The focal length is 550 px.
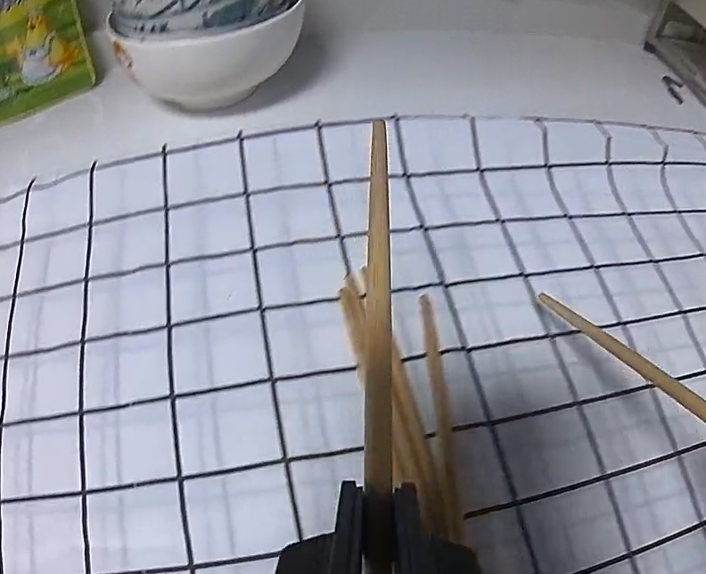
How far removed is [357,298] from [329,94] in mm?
190

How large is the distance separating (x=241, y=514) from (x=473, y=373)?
0.126m

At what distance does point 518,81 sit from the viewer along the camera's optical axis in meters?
0.421

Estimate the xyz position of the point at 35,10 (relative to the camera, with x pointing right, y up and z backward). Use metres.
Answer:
(-0.243, 0.222, -0.331)

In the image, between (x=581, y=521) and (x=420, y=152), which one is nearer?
(x=581, y=521)

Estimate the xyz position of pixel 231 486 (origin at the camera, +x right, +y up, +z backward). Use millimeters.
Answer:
(-53, -84, -217)

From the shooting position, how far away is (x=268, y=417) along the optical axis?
0.776ft

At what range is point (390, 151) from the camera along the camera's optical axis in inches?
12.91

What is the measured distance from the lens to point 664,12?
455mm

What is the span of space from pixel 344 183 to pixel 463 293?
0.320 feet

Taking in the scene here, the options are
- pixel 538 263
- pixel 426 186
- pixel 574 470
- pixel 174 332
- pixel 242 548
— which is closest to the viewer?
pixel 242 548

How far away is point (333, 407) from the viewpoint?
0.241m

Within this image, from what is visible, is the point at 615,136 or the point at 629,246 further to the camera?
the point at 615,136

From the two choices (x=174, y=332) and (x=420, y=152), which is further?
(x=420, y=152)

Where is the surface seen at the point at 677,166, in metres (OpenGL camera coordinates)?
(0.233, 0.095, -0.341)

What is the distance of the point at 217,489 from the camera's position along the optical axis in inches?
8.51

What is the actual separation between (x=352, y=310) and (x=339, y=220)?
0.062 m

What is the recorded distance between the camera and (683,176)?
0.343 meters

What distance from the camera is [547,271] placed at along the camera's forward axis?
0.969ft

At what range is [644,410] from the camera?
24.7 cm

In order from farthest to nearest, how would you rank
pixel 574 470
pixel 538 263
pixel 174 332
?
pixel 538 263, pixel 174 332, pixel 574 470

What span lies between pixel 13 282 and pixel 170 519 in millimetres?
173

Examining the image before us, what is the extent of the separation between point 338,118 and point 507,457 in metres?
0.254
